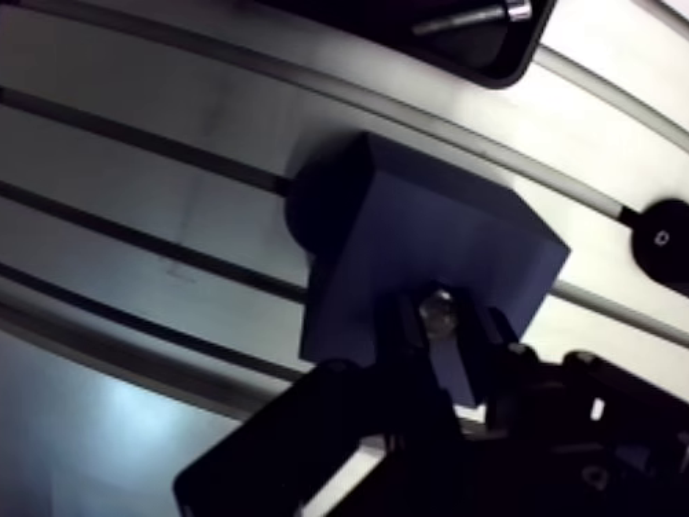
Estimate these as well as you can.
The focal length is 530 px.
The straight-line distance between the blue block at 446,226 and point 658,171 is 143 mm.
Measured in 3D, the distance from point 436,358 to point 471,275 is 33 mm.
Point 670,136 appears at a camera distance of 228 mm.
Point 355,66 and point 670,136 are 164 mm apart.
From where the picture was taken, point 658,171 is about 229 mm away.
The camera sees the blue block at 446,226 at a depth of 168 mm.
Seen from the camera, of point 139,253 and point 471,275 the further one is point 139,253.
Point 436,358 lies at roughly 185 mm from the camera.
